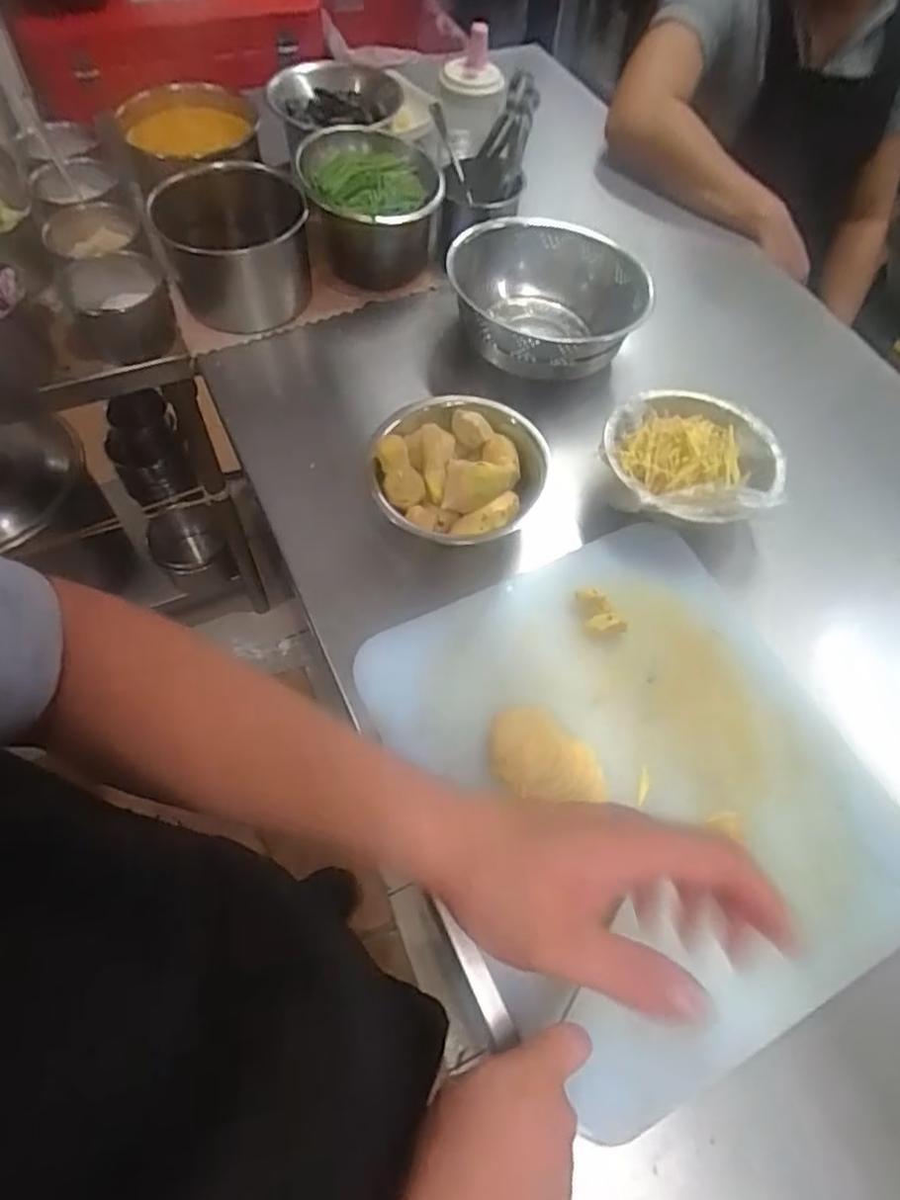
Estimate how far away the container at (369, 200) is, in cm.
82.4
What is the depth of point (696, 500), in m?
0.62
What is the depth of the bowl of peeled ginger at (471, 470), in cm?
64.6
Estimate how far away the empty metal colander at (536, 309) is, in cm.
78.6
